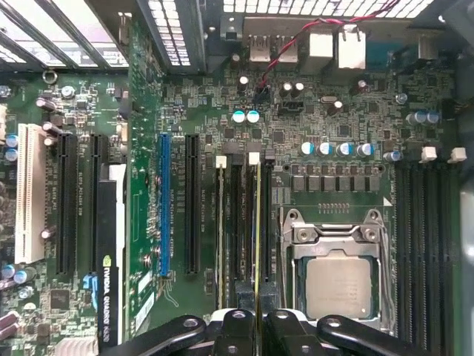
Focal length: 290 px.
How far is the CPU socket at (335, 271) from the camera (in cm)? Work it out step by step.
True span ≈ 7.3 cm
Endpoints: (282, 271), (389, 271)
Span in pixels = 389 - 282 = 107 px
Depth = focal length × true span / span in pixels = 290 × 7.3 / 107 = 19.8 cm
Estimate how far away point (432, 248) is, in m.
0.20
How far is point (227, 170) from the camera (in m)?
0.19
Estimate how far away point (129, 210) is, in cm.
12.5
